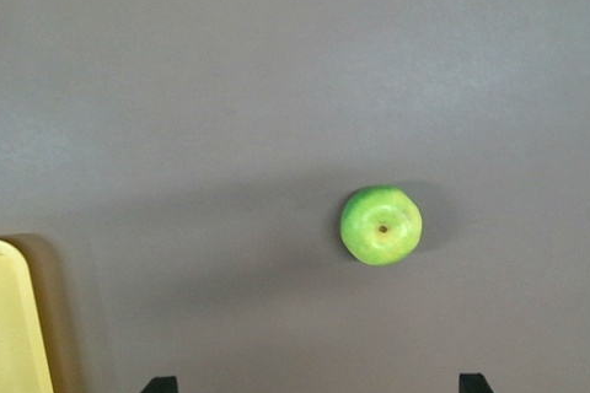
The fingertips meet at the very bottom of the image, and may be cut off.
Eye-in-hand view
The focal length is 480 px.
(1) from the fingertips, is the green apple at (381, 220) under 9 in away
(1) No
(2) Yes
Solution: (1) No
